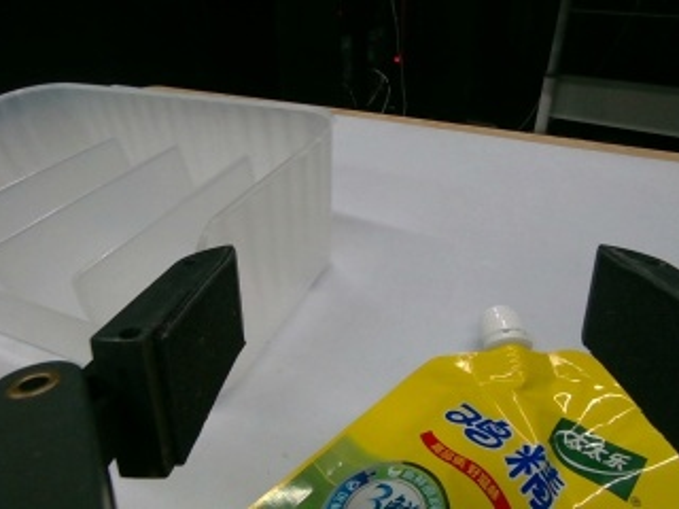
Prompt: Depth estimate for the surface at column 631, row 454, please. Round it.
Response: roughly 0.16 metres

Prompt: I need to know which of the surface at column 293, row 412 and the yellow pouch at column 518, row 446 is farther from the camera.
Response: the surface at column 293, row 412

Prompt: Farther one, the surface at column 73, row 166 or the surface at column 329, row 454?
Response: the surface at column 73, row 166

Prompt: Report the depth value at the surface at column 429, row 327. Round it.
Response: roughly 0.24 metres

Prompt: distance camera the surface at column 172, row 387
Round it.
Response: roughly 0.07 metres

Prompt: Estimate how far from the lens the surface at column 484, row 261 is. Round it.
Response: roughly 0.28 metres

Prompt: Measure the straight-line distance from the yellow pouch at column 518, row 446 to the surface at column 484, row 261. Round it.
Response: roughly 0.13 metres

